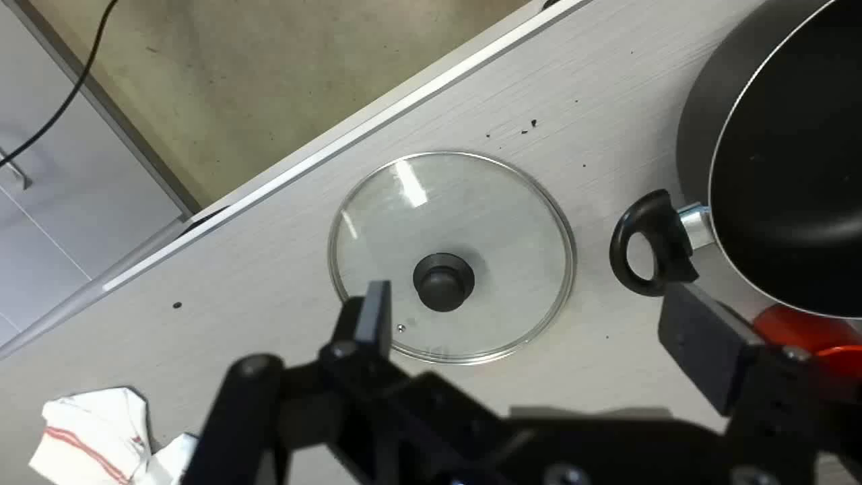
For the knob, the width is 2.2 inches.
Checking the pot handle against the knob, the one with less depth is the pot handle.
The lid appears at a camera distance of 19.2 inches.
